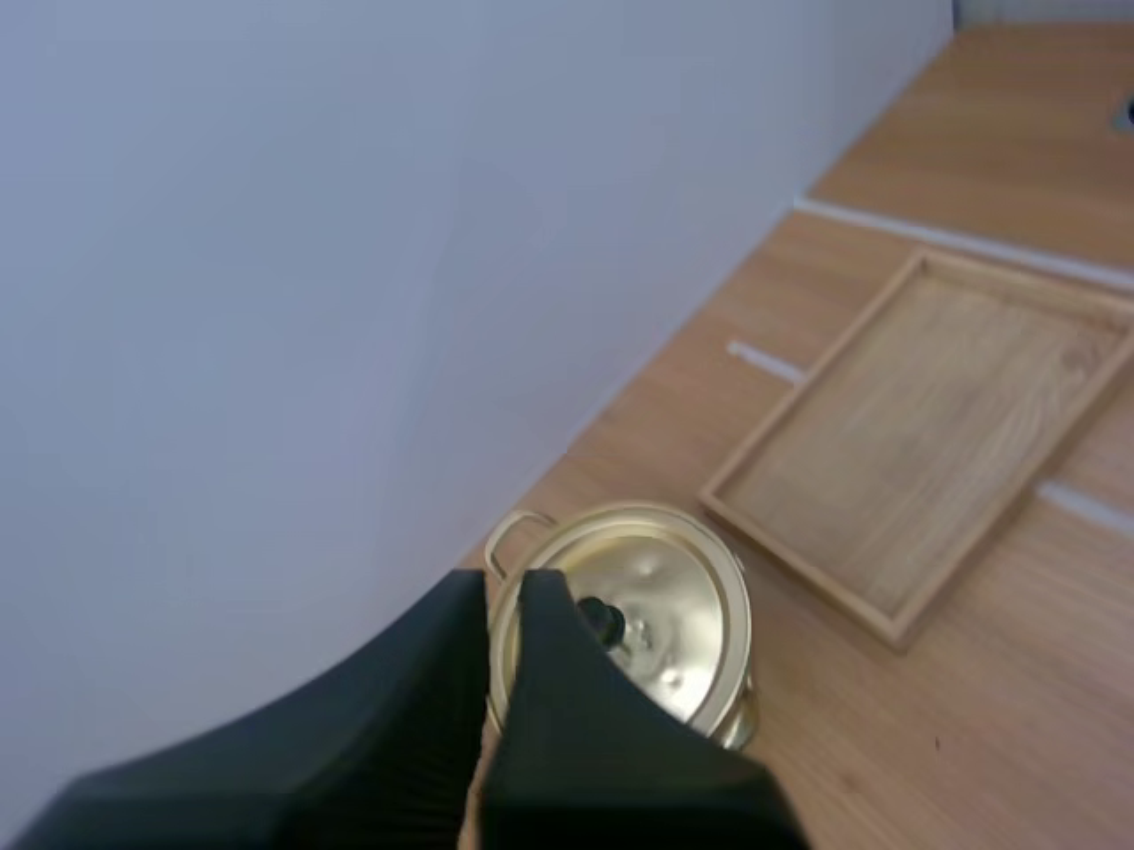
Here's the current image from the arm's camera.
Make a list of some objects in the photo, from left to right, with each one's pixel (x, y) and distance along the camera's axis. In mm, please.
- gold metal pot: [674, 602]; 395 mm
- wooden tray: [924, 427]; 454 mm

